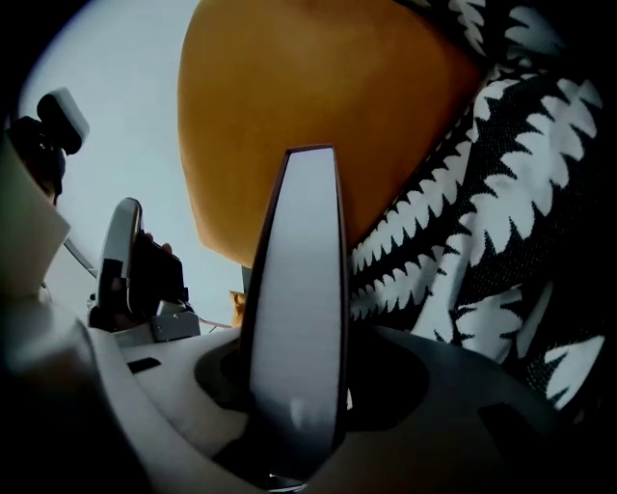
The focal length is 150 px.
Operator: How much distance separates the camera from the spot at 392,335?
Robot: 7 centimetres
